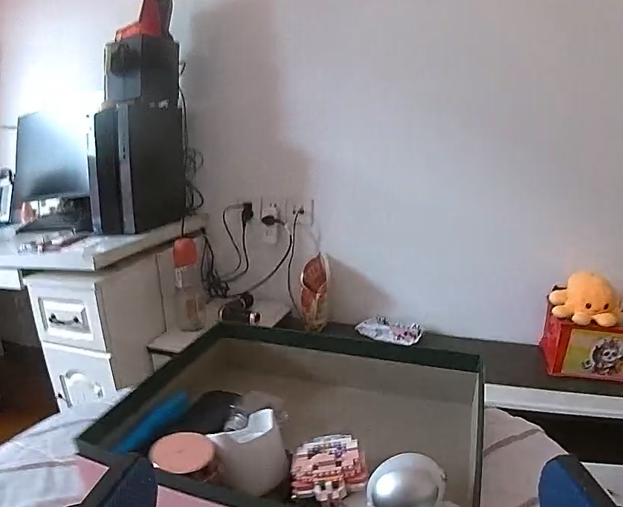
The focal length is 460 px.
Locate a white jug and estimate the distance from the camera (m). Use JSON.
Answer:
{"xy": [253, 452], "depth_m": 0.289}

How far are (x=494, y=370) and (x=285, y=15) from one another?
3.953 ft

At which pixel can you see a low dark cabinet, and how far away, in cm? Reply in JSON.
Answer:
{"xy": [577, 396], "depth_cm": 95.1}

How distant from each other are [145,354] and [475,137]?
3.626 feet

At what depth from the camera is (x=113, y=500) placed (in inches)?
3.08

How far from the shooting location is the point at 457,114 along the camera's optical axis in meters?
1.21

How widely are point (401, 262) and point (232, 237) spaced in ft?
1.79

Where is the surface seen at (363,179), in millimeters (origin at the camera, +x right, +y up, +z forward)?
(148, 219, 1329)

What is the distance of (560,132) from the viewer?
112.7cm

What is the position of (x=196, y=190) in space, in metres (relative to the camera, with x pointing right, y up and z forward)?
(-0.384, 0.216, 1.505)

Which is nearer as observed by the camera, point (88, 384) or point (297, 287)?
point (88, 384)

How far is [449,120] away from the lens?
4.004ft

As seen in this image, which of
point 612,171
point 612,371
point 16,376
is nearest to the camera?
point 612,371

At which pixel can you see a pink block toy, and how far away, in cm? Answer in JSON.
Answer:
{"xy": [328, 467], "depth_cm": 27.4}

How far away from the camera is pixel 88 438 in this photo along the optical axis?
11.40 inches

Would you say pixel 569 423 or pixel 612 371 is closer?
pixel 569 423

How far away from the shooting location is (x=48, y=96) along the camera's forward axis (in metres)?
1.65

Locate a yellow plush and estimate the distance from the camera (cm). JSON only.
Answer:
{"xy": [588, 299], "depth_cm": 100.6}

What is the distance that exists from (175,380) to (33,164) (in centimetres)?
155.2

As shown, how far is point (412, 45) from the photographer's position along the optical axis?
3.957 feet

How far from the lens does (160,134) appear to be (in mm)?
1288
